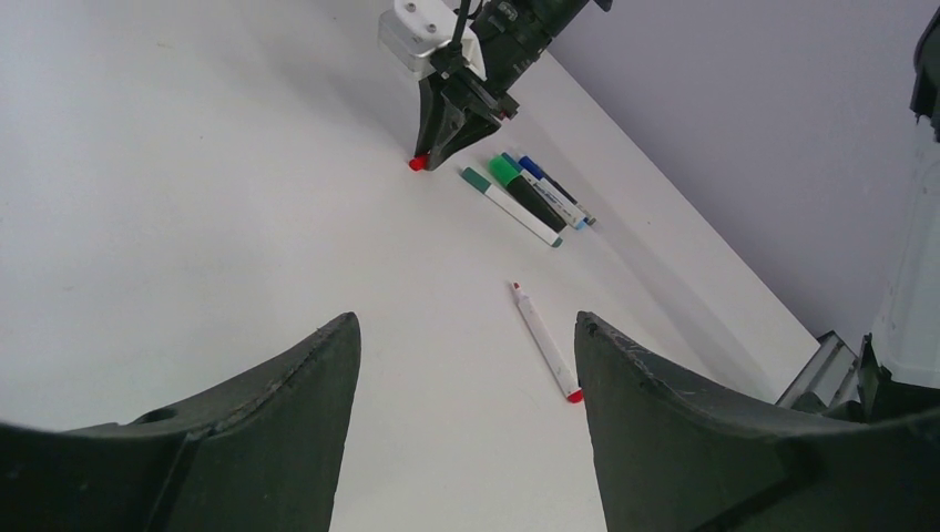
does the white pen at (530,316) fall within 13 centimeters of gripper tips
no
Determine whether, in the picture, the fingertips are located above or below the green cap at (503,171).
below
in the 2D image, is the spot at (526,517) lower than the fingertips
yes
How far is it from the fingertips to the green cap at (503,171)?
37.9 centimeters
